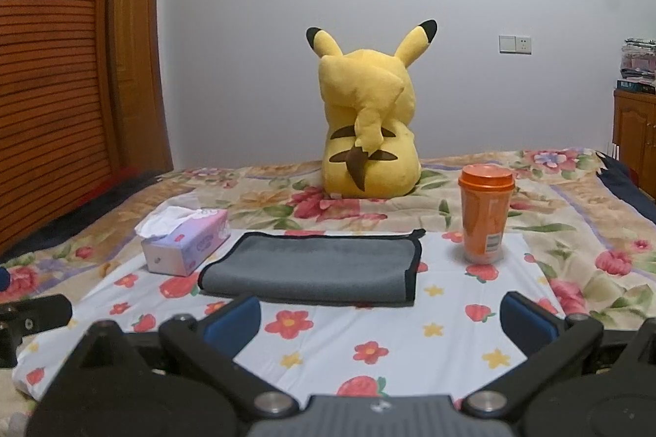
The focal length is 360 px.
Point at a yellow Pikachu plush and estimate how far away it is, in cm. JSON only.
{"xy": [370, 159], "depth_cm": 81.3}
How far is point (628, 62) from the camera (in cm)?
147.6
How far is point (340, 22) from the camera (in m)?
1.65
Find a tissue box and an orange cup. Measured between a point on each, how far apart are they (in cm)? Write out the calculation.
Tissue box: pixel (174, 255), depth ≈ 49.5 cm
Orange cup: pixel (488, 186), depth ≈ 47.7 cm
Difference in the image plane ≈ 47.6 cm
Depth difference = 49.5 − 47.7 = 1.8 cm
Distance = √(difference in the image plane² + depth difference²) = √(47.6² + 1.8²) = 47.6 cm
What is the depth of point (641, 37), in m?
1.47
